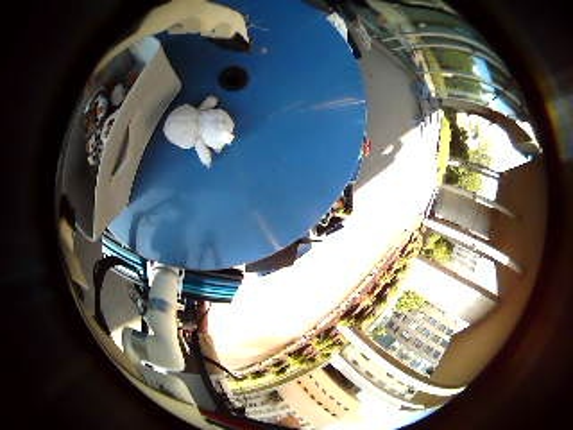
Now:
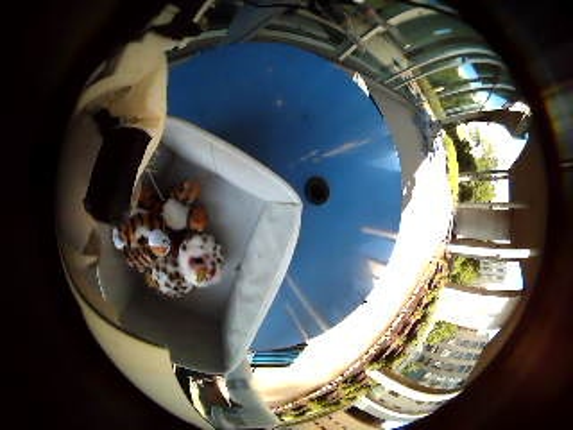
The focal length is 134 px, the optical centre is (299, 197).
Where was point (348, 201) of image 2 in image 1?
[274, 90]
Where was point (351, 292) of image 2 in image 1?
[285, 210]
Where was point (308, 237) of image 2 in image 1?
hidden
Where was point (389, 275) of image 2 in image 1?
[360, 229]
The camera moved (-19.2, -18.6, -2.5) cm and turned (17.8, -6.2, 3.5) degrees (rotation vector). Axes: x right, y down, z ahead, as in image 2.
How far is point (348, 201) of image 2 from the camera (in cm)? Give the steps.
In image 1: (274, 90)
Lens distortion: too large to triangulate
Depth ≈ 39.3 cm
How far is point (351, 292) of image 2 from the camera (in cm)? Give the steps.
In image 1: (285, 210)
Lens distortion: too large to triangulate
Depth ≈ 42.3 cm
